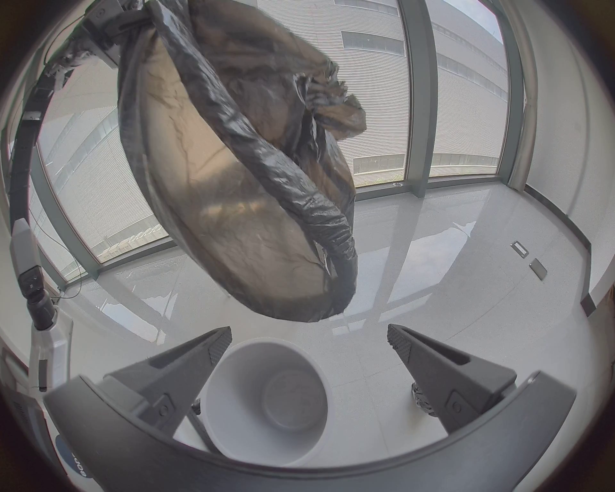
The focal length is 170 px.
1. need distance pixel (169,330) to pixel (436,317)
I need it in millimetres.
~1044 mm
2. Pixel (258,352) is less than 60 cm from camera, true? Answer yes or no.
Yes
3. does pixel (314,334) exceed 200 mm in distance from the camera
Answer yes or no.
Yes
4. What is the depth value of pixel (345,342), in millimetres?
~457 mm
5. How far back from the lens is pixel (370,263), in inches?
~26.3 in
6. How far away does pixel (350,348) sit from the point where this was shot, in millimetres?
~441 mm
